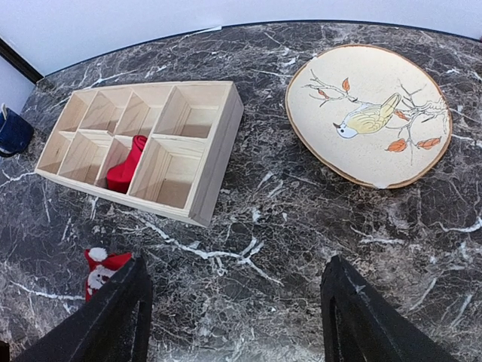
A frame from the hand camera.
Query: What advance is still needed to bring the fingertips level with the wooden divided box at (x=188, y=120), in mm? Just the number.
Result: 277
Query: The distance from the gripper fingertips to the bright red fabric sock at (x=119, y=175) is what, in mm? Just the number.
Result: 266
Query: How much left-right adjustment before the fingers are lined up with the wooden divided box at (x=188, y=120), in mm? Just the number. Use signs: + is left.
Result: 66
